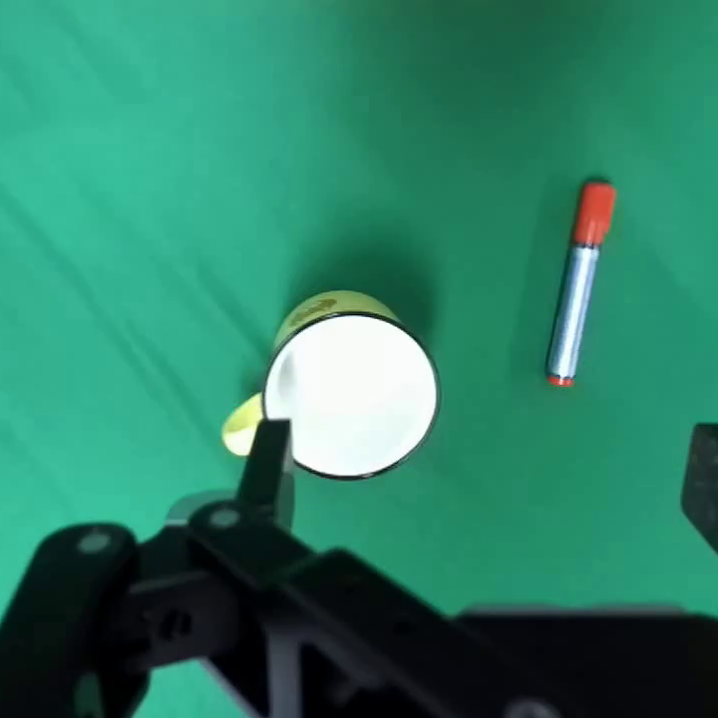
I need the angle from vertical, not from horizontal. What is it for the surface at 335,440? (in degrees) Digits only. 37
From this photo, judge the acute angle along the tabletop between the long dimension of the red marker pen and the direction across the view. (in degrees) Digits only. 82
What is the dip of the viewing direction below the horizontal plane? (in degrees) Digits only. 72
